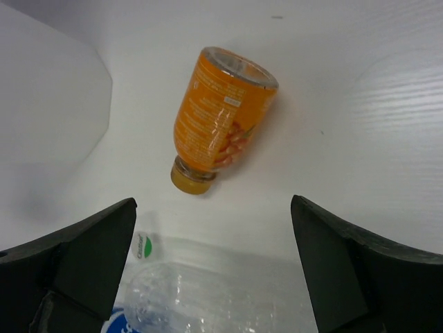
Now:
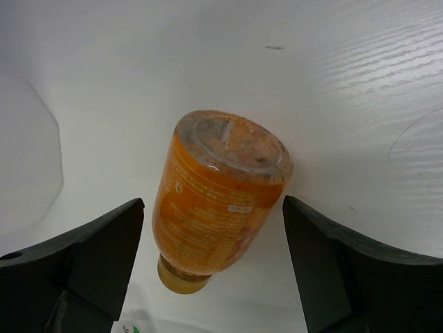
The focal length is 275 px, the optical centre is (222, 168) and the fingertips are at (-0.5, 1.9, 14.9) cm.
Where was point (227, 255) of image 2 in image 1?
[220, 146]
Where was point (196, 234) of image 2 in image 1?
[201, 121]
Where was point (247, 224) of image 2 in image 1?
[237, 119]
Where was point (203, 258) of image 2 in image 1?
[203, 144]
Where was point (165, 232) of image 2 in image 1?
[181, 122]
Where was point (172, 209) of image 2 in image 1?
[188, 103]
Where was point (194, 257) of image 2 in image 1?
[197, 141]
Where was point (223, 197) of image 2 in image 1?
[222, 89]
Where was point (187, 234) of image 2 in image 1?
[195, 121]
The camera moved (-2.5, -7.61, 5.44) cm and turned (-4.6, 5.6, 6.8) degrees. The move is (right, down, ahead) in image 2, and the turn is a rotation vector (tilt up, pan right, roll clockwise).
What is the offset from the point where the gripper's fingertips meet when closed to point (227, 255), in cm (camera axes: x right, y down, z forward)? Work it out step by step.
Match in image 1: (220, 146)
Lens distortion: small
With the camera's turn undone = (220, 146) rotated by (4.6, -5.6, -6.8) degrees = (189, 125)
Disparity in y = 125 - 255 = -130 px
Pixels from centre = 125 - 168 = -43 px
Depth = (focal length * move down - pixels from centre * move ahead) / disparity = (275 * (-7.61) - (-43) * 5.44) / (-130) = (-2092.75 - (-233.92)) / (-130) = -1858.83 / (-130) = 14.3 cm
Right of the camera = (x - centre x) * depth / focal length = (227 - 222) * 14.3 / 275 = 0.3 cm
Down from the camera = (y - centre y) * depth / focal length = (255 - 168) * 14.3 / 275 = 4.5 cm
From the fingertips = (right, down, depth) - fingertips = (0.3, 4.5, 14.3) - (-0.5, 1.9, 14.9) = (0.8, 2.6, -0.6) cm
Between the fingers? maybe
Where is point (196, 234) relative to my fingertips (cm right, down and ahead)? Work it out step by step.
Match in image 1: (201, 121)
Lens distortion: small
With the camera's turn undone = (201, 121) rotated by (4.6, -5.6, -6.8) degrees = (166, 102)
Disparity in y = 102 - 234 = -132 px
Pixels from centre = 102 - 168 = -66 px
Depth = (focal length * move down - pixels from centre * move ahead) / disparity = (275 * (-7.61) - (-66) * 5.44) / (-132) = (-2092.75 - (-359.04)) / (-132) = -1733.71 / (-132) = 13.1 cm
Right of the camera = (x - centre x) * depth / focal length = (196 - 222) * 13.1 / 275 = -1.2 cm
Down from the camera = (y - centre y) * depth / focal length = (234 - 168) * 13.1 / 275 = 3.1 cm
From the fingertips = (right, down, depth) - fingertips = (-1.2, 3.1, 13.1) - (-0.5, 1.9, 14.9) = (-0.7, 1.2, -1.8) cm
Between the fingers? yes
